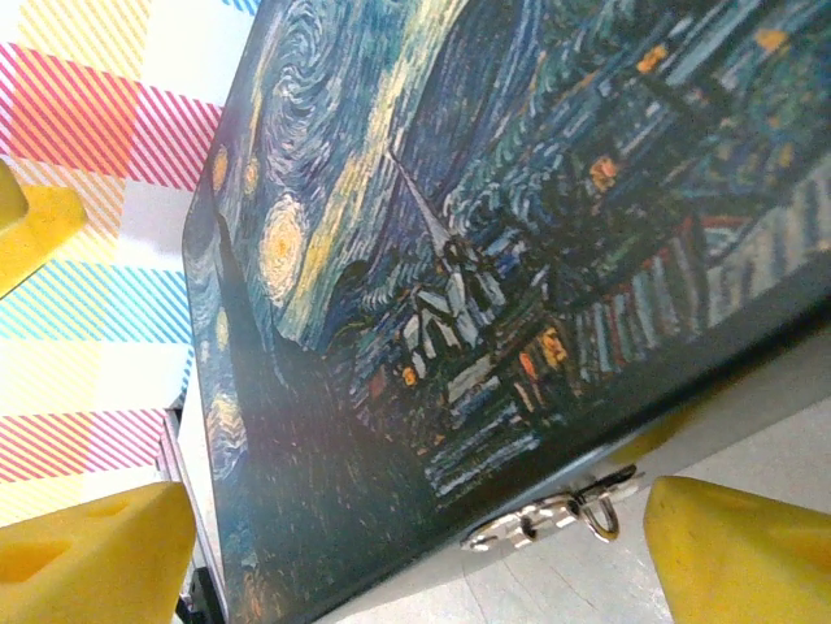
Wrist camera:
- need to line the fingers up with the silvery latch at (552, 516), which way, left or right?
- right
